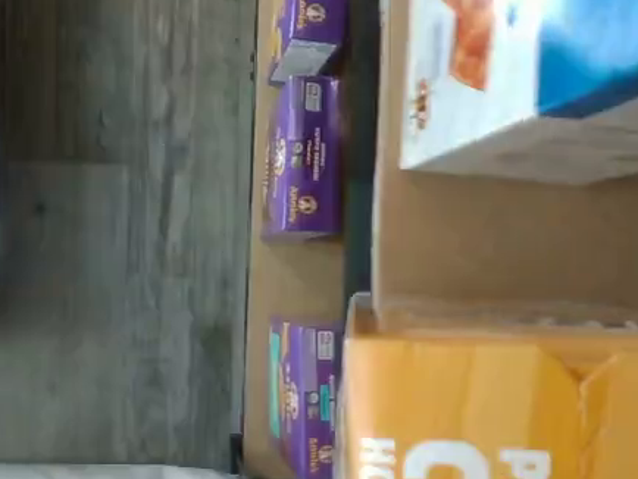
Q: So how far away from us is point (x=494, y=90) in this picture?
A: 23.9 cm.
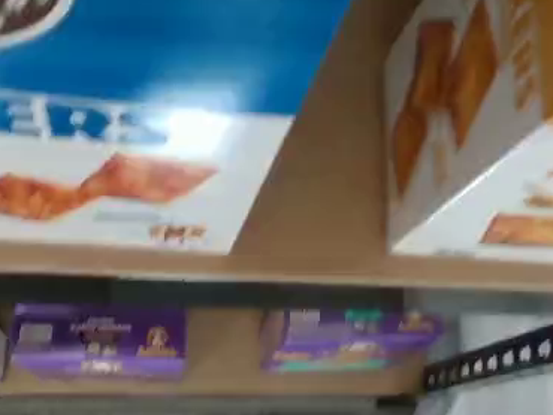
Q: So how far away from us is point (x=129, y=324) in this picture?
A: 75.8 cm.
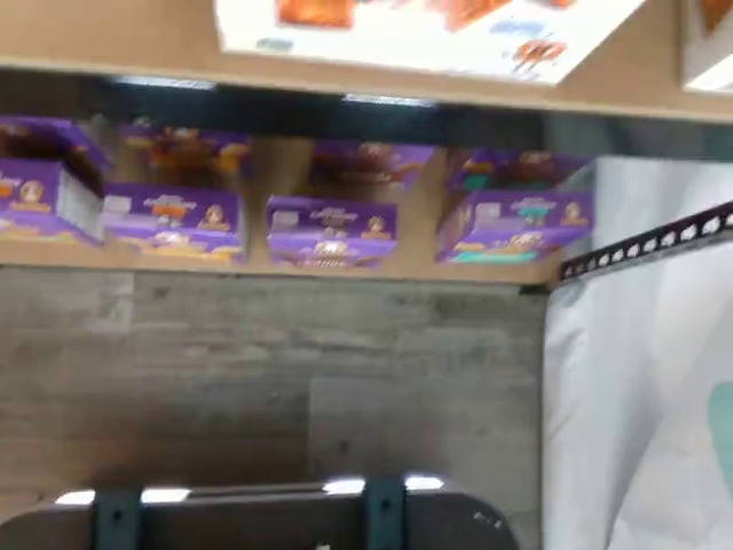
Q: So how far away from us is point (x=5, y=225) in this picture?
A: 75.7 cm.
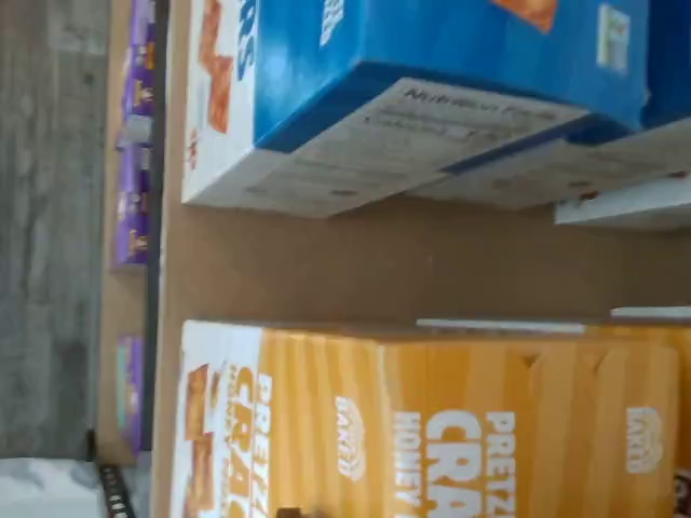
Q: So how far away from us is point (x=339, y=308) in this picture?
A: 34.8 cm.
